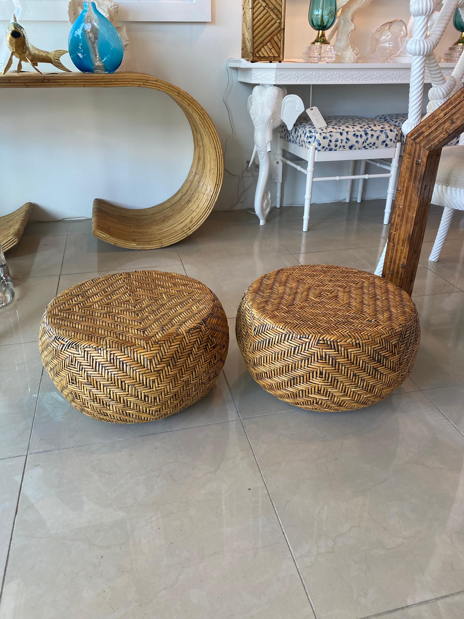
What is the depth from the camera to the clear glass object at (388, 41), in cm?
272.1
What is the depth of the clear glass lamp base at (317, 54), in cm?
254.1
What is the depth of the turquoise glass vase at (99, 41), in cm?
207.4
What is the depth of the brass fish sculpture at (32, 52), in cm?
214.5
